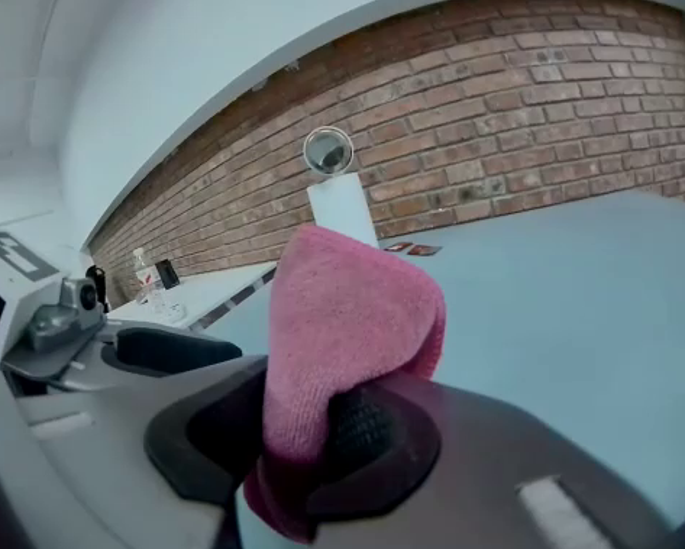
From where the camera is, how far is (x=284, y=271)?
0.346 feet

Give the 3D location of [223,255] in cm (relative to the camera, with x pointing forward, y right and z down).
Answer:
(95.6, -57.1, -8.4)

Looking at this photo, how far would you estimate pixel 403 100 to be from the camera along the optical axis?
0.54m

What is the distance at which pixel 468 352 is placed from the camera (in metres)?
0.21

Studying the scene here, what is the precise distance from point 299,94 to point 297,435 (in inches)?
33.78

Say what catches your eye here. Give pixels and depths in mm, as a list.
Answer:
- pink cloth (342, 341): 83 mm

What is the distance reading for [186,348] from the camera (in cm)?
14.4

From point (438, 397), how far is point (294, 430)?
52 millimetres

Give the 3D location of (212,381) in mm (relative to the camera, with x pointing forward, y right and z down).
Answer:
(66, -45, 40)

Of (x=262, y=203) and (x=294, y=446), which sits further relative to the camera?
(x=262, y=203)

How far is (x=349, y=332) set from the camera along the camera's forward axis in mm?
85

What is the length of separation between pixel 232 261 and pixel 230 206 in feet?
0.87

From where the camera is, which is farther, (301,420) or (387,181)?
(387,181)

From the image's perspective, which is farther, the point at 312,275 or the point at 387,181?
the point at 387,181

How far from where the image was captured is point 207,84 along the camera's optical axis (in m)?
0.52

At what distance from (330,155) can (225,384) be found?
1.888 feet

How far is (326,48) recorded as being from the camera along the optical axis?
50.6 centimetres

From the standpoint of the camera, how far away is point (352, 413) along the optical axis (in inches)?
2.95
